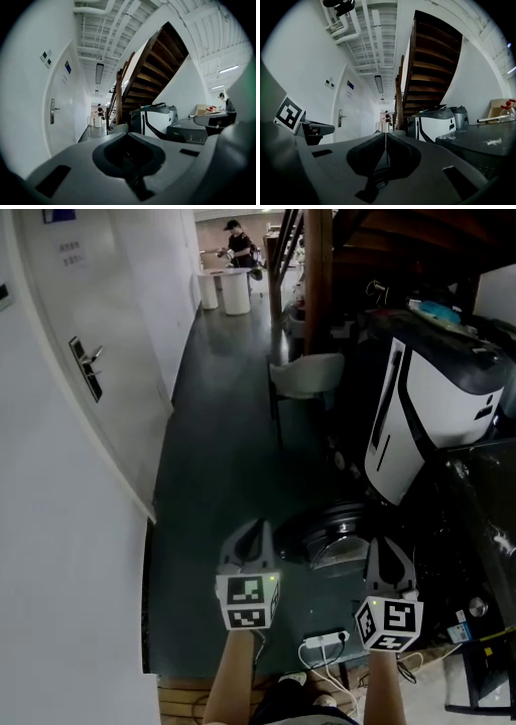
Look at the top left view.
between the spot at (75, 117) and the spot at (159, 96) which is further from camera the spot at (159, 96)
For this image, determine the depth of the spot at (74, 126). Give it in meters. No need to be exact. about 1.3 metres
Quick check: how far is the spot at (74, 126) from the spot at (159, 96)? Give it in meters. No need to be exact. about 2.8 metres
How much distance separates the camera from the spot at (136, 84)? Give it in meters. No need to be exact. about 1.5 metres
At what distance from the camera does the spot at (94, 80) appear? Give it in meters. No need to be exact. about 2.7 metres
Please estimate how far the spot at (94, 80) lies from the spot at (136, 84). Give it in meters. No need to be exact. about 2.3 metres
